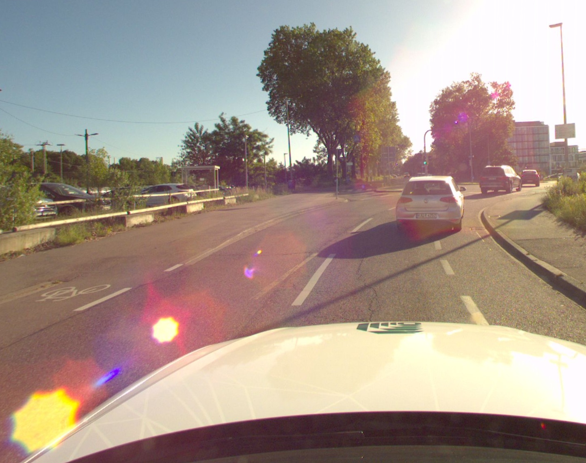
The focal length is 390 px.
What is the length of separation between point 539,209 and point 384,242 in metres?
6.94

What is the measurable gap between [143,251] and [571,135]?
18815 mm

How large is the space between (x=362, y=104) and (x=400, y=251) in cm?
4704

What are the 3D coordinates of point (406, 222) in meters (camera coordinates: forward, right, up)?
(9.62, 2.85, 0.18)

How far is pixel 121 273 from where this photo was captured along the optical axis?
8196 millimetres

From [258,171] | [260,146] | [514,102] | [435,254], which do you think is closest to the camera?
[435,254]

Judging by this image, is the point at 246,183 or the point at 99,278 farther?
the point at 246,183

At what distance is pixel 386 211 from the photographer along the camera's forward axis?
1544 cm

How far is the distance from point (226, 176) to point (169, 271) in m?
28.9

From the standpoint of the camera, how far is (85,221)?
13978 millimetres

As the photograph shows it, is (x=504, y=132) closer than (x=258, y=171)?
No

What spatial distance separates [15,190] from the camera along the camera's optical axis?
1309 centimetres

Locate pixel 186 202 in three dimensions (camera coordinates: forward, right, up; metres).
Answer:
(22.09, -5.25, 1.59)

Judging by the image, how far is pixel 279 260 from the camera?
7595 mm

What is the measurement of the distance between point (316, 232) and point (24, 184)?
8.44 metres

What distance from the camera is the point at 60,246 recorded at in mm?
11021

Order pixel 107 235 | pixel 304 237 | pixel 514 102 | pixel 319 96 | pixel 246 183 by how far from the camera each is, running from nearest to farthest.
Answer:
pixel 304 237
pixel 107 235
pixel 246 183
pixel 319 96
pixel 514 102

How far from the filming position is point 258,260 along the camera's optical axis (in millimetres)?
7908

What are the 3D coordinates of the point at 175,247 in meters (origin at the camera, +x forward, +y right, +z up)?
(10.11, -2.58, -0.30)

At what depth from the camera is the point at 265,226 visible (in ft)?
45.2

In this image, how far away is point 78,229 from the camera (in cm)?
1210

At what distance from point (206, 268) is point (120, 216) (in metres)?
7.67

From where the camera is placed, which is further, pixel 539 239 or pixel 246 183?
pixel 246 183
